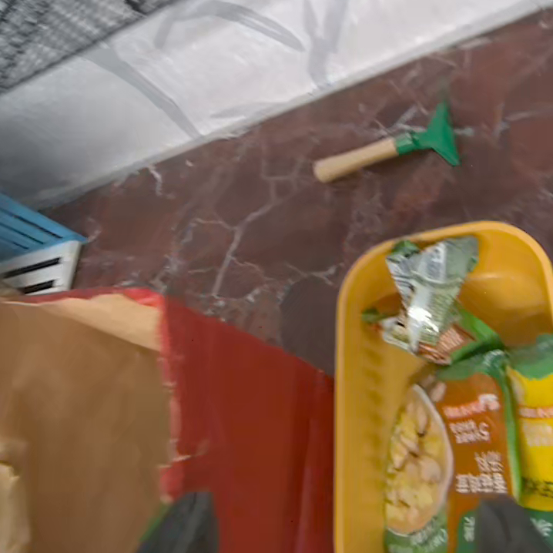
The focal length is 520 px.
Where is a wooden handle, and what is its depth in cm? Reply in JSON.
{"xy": [339, 165], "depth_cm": 53.9}
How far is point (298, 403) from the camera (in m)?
0.370
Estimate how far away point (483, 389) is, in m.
0.339
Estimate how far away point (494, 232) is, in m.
0.388
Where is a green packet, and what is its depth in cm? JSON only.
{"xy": [452, 444], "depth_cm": 35.2}
